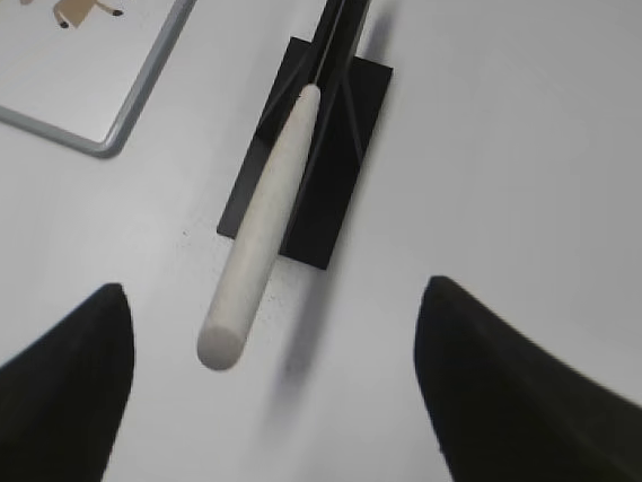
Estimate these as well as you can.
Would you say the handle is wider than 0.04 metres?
Nope
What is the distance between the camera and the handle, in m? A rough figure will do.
Roughly 0.22 metres from the viewpoint.
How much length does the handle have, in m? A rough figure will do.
It's 0.13 metres long.
